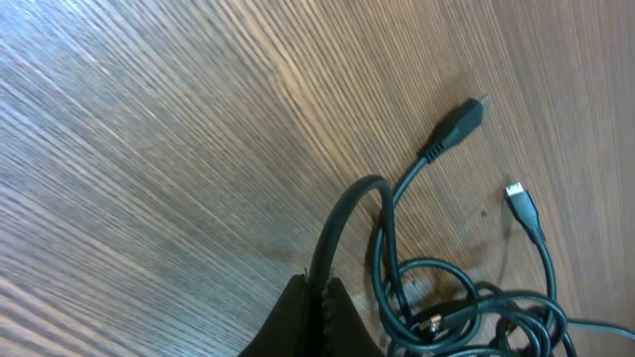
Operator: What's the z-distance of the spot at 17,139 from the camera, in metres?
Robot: 0.106 m
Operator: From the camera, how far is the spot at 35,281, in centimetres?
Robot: 11.9 cm
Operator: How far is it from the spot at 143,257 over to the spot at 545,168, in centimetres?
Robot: 29.1 cm
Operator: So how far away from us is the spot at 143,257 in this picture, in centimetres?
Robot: 13.4 cm
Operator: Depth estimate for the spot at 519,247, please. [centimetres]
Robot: 27.4 cm
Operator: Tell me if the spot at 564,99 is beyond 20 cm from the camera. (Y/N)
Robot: Y
